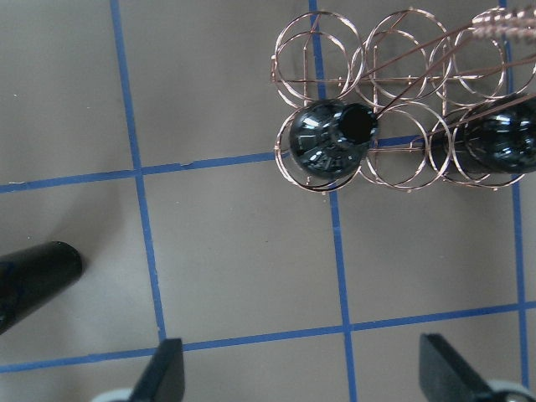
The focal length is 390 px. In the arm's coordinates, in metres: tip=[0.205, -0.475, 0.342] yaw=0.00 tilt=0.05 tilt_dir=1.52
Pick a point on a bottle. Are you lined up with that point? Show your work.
Bottle: pixel (36, 272)
Going straight down, the gripper lands at: (279, 234)
Gap right in the image ≈ -0.260 m
Gap up in the image ≈ -0.023 m
Image right, in the arm's axes = (cos(yaw), sin(yaw)) = (cos(0.00), sin(0.00)) = (1.000, 0.000)
Image up, in the arm's axes = (-sin(yaw), cos(yaw)) = (0.000, 1.000)
Move = gap right × image right + gap up × image up = -0.260 × (1.000, 0.000) + (-0.023) × (0.000, 1.000) = (-0.260, -0.023) m
Target = tip + move = (0.205, -0.475) + (-0.260, -0.023) = (-0.055, -0.498) m
Length of the move = √((-0.260)² + (-0.023)²) = 0.261 m
Lined up (within 0.02 m)? 0.261 ≥ 0.02, so no
